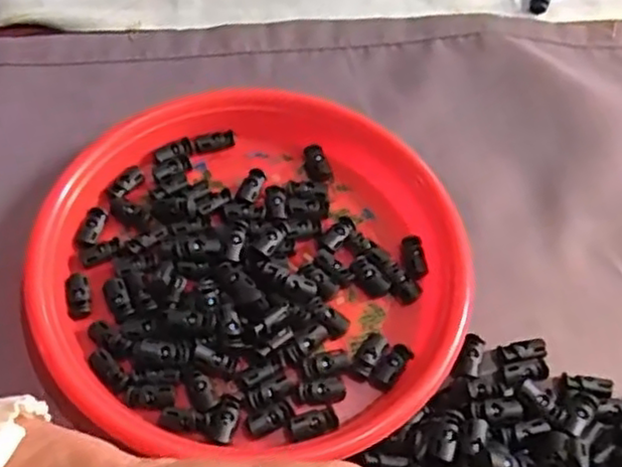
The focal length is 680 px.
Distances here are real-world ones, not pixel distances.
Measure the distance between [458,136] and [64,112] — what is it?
0.284 meters

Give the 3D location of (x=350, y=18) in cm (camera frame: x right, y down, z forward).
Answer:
(3.0, -16.9, 55.4)

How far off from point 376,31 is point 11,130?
0.937 feet

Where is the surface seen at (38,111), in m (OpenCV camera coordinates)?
(-0.198, -0.089, 0.485)

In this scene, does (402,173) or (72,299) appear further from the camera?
(402,173)

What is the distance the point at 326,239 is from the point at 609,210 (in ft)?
0.623

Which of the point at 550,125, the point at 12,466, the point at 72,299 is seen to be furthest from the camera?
the point at 550,125

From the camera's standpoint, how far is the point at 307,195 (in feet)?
1.477

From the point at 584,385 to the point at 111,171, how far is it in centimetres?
31.9

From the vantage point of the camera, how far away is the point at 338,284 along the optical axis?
417 millimetres

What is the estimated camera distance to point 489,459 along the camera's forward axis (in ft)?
1.125

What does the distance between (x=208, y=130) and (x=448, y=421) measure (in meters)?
0.251

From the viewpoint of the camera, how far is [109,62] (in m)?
0.518

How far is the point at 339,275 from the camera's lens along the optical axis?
0.418 metres

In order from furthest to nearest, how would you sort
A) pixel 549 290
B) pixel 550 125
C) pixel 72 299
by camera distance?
1. pixel 550 125
2. pixel 549 290
3. pixel 72 299

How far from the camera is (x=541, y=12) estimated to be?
582mm

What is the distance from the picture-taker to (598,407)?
1.250 ft

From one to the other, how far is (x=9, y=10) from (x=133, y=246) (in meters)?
0.255

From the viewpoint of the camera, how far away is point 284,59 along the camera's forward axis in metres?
0.535

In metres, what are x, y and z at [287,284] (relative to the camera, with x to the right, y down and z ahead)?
(-0.014, 0.030, 0.400)

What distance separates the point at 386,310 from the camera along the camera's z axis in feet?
1.372

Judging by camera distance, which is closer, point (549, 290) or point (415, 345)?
point (415, 345)

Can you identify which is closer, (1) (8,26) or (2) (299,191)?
(2) (299,191)
